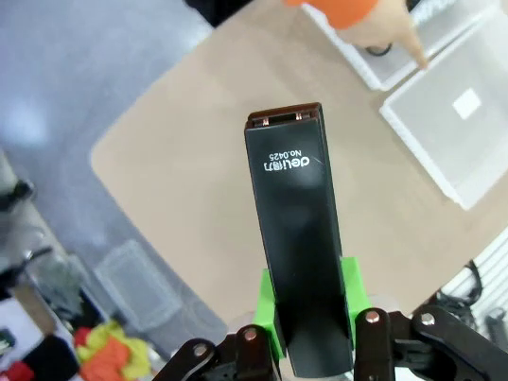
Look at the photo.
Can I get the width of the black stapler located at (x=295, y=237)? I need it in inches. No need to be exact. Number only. 1
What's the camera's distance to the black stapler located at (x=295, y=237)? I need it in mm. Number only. 117
